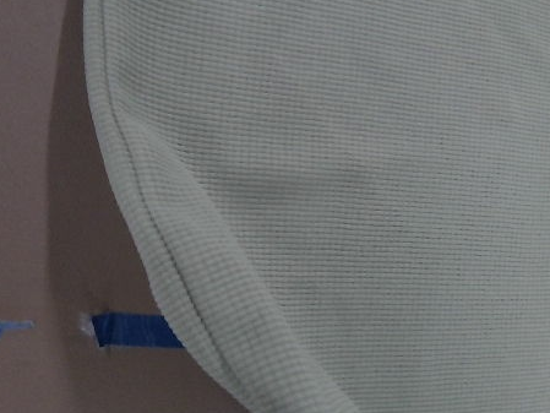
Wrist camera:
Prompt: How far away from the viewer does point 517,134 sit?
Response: About 23.3cm.

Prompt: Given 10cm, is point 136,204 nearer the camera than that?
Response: no

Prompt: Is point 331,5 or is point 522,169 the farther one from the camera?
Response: Point 522,169, I'd say.

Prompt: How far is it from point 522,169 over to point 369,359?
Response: Approximately 10.2cm.

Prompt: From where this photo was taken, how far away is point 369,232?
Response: Depth: 20.9cm.

